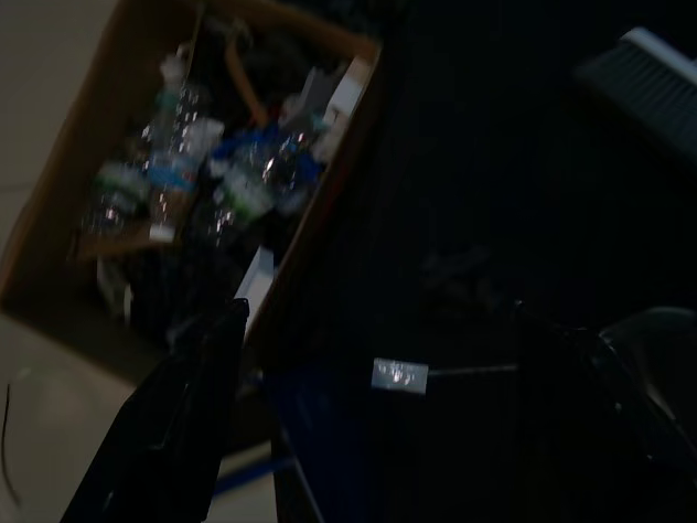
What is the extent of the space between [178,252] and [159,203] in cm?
6.1

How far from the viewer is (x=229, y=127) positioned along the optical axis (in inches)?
21.42

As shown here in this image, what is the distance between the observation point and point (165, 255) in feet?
1.758

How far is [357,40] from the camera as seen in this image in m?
0.451

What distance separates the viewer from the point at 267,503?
1.970ft

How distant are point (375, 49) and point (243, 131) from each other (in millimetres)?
187

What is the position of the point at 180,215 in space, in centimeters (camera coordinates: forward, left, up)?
(51.8, 19.7, 5.4)

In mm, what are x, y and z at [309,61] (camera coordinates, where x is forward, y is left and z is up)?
(481, 42, 220)

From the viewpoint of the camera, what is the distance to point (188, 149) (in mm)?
527

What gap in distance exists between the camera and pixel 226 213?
501 mm

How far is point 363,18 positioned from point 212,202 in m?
0.309

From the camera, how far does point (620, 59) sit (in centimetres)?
53.1

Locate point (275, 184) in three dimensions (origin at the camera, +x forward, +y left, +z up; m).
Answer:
(0.507, 0.083, 0.088)

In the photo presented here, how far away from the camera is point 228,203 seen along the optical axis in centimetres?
49.6

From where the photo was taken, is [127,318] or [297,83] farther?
[127,318]

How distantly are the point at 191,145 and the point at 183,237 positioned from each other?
11.2 centimetres

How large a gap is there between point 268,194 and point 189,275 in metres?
0.141

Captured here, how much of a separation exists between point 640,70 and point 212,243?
0.553m

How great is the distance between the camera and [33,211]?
0.491 meters
